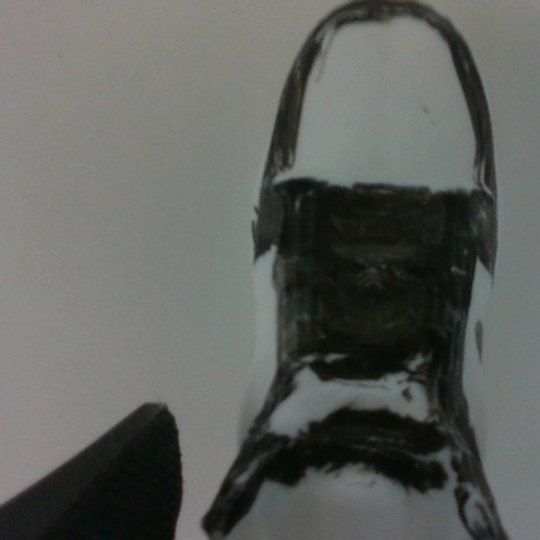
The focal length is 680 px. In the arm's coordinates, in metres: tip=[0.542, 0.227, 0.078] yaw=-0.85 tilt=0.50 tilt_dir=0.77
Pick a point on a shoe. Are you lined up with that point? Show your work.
Shoe: at (377, 285)
Going straight down, the gripper lands at: (390, 449)
Error right in the picture ≈ -0.003 m
Error up in the picture ≈ 0.027 m
Picture right, in the arm's axes = (cos(yaw), sin(yaw)) = (cos(-0.85), sin(-0.85)) = (0.660, -0.751)
Picture up, in the arm's axes = (-sin(yaw), cos(yaw)) = (0.751, 0.660)
Move = error right * picture right + error up * picture up = -0.003 * (0.660, -0.751) + 0.027 * (0.751, 0.660) = (0.018, 0.020) m
New position = tip + move = (0.542, 0.227) + (0.018, 0.020) = (0.560, 0.247) m
Distance to move = sqrt(0.018^2 + 0.020^2) = 0.027 m
Lined up (within 0.02 m)? 0.027 >= 0.02, so no
